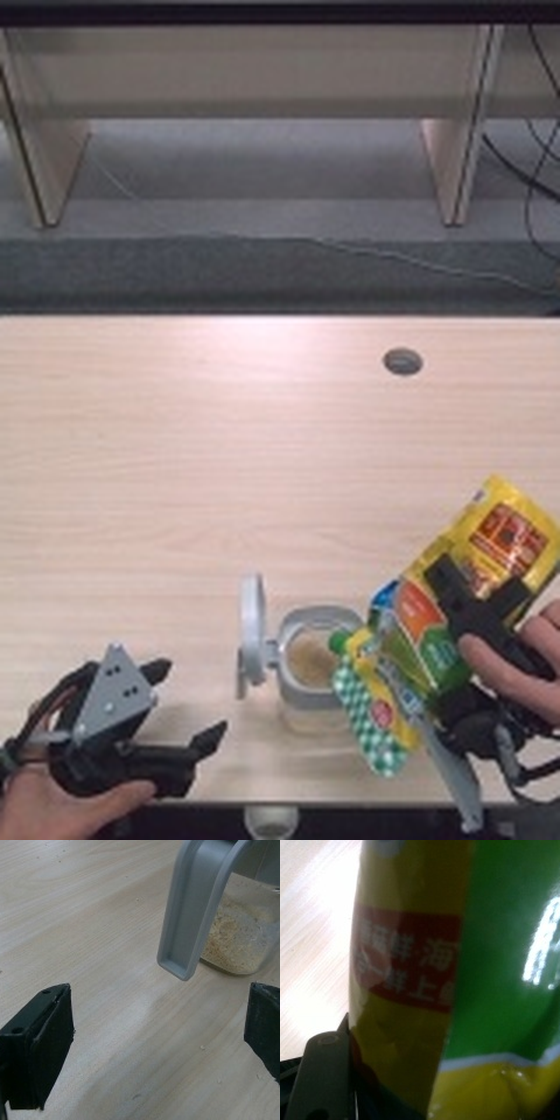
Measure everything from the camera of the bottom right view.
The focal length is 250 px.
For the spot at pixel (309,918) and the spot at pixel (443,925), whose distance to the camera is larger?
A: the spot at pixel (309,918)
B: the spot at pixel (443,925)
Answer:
A: the spot at pixel (309,918)
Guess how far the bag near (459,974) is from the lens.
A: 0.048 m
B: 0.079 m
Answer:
A: 0.048 m
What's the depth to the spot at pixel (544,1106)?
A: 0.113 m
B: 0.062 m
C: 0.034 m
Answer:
B: 0.062 m
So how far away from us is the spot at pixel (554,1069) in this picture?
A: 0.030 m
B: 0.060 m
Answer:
B: 0.060 m
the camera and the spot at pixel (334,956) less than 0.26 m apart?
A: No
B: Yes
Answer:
A: No
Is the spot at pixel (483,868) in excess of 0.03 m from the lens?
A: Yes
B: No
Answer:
A: Yes
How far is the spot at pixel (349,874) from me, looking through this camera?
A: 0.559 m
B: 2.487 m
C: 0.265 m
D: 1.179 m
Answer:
C: 0.265 m
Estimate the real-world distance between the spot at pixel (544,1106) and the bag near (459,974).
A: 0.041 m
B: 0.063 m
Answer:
A: 0.041 m
